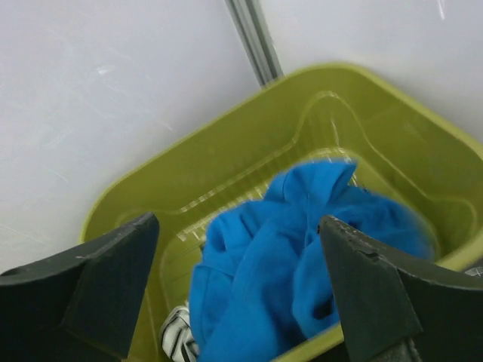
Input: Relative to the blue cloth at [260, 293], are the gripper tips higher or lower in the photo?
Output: Higher
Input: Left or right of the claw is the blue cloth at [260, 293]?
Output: Right
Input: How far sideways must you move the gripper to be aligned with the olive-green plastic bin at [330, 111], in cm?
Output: Right 12 cm
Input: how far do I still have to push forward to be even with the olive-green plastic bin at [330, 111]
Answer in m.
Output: 0.24 m
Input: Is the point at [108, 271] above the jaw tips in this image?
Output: Nope
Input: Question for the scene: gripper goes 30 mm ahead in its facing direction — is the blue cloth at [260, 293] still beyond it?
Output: Nope
